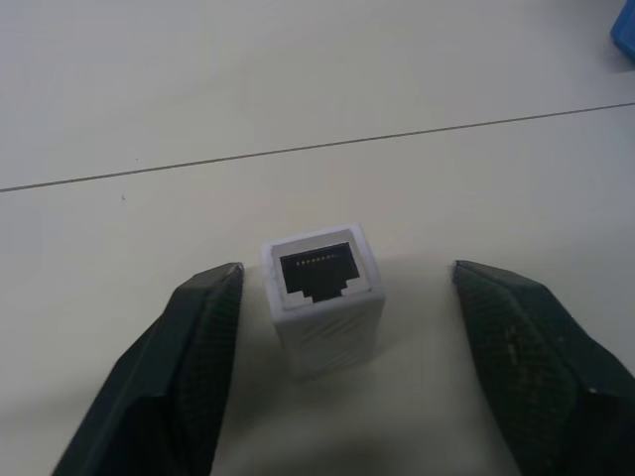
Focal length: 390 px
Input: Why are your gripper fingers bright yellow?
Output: They aren't yellow; the gripper fingers in view are black.
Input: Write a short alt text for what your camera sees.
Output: A small white block with a dark socket in its top stands on a pale surface between two black gripper fingers.
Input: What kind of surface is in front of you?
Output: It is a smooth, pale surface with a thin dark seam running across it.
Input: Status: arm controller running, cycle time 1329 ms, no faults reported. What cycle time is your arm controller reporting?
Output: 1329 ms
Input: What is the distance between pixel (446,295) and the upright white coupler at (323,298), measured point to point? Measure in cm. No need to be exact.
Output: 4 centimetres
